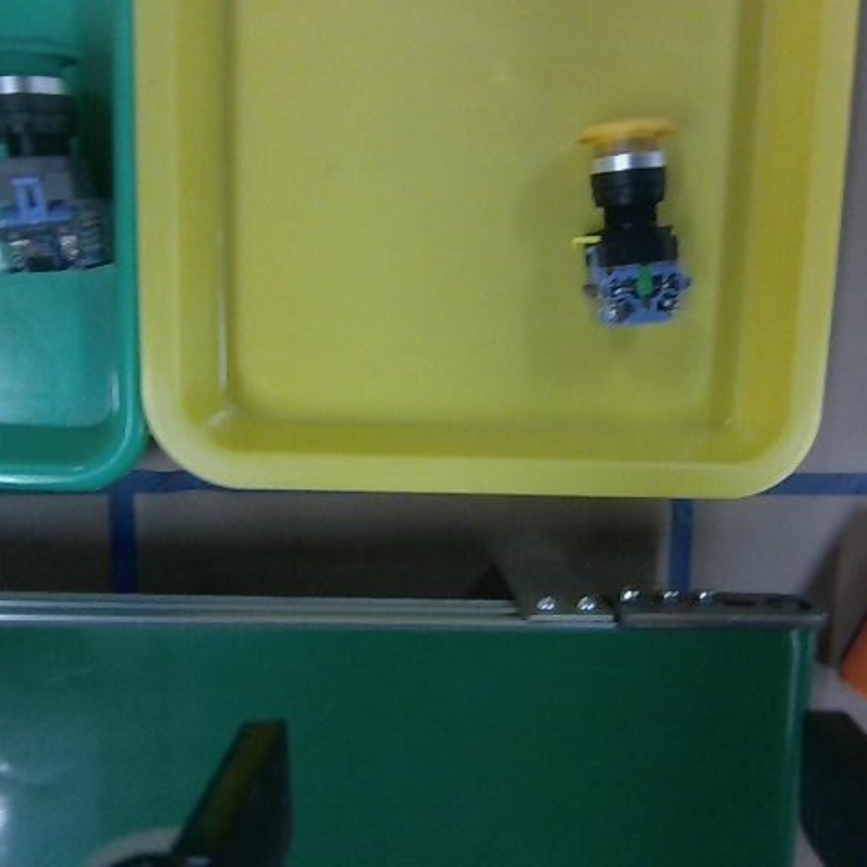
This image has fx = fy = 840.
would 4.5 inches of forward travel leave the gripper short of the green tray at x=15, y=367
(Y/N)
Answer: Y
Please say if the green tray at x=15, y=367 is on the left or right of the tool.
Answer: left
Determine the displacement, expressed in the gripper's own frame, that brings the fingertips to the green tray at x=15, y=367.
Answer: 7.6 inches to the left; 2.7 inches up; 6.9 inches forward
